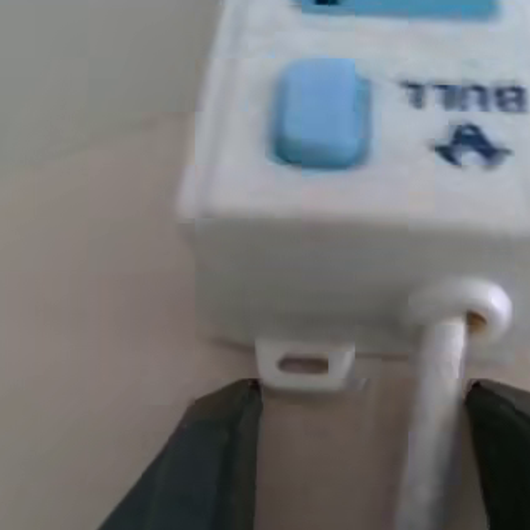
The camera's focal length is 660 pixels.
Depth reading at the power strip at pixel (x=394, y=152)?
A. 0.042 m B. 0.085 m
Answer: B
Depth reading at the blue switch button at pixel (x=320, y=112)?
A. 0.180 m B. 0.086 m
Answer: B
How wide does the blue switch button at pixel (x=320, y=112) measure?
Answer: 0.013 m
